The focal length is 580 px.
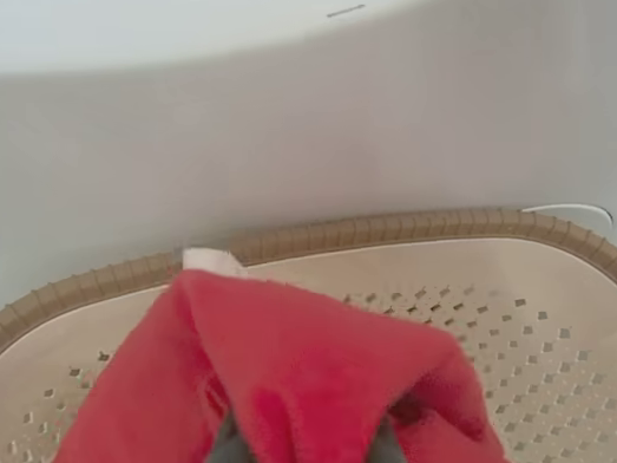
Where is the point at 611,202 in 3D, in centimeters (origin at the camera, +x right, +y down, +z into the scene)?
(17.0, -1.6, 32.4)

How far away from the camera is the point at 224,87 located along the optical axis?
19.2 cm

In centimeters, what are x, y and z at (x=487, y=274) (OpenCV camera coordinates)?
(8.3, 2.0, 26.4)

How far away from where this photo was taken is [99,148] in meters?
0.205

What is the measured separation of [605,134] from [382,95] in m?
0.118

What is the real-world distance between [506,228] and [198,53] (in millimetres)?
151

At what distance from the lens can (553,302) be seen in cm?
25.0

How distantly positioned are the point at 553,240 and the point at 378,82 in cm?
10.6

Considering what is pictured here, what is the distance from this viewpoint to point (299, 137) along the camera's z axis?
222mm

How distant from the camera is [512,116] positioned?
23.7 cm

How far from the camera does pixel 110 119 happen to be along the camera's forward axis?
0.194 m

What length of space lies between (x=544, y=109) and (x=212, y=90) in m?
0.134

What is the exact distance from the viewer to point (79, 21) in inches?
6.39

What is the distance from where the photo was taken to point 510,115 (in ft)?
0.771

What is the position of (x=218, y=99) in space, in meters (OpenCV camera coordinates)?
(-0.030, -0.043, 0.196)

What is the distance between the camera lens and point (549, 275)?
0.249m

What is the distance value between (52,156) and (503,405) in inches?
9.06

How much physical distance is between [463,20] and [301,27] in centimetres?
5.2
